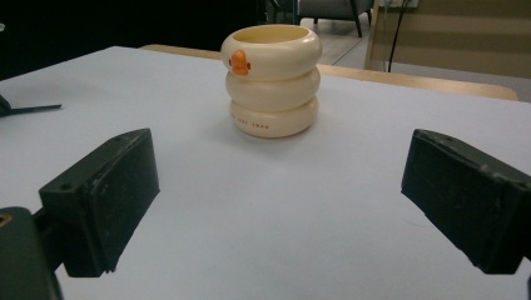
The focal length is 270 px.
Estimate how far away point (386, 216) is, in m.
0.201
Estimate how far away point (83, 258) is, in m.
0.064
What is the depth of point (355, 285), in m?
0.161
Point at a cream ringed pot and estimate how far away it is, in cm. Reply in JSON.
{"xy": [269, 53], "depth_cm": 24.0}
